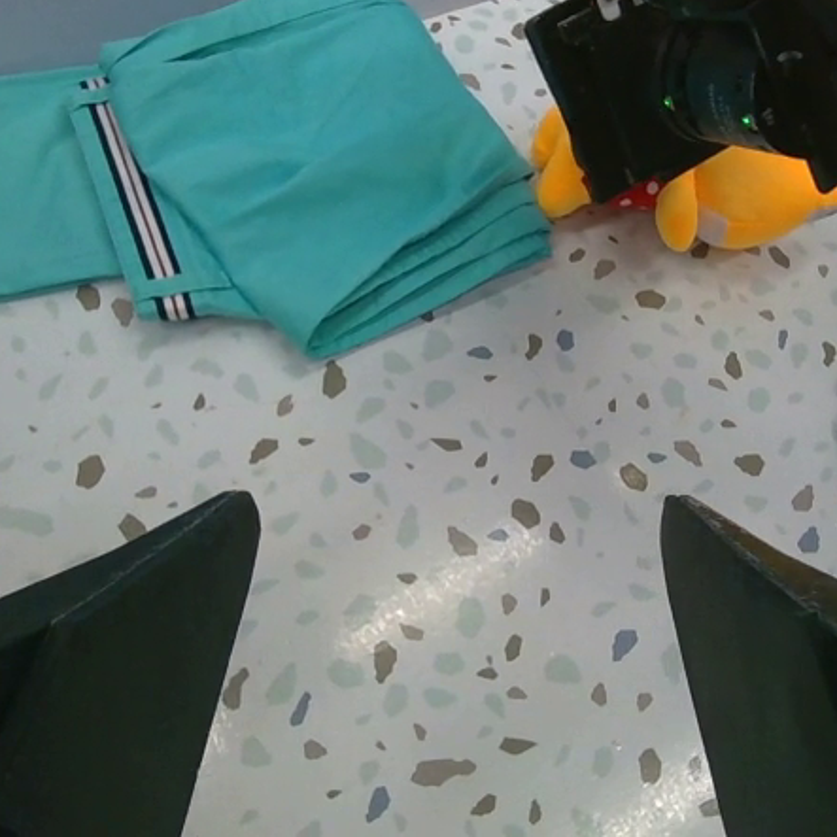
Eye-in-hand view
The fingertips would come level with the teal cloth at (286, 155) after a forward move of three hundred twenty-seven millimetres.
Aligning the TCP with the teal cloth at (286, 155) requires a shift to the left.
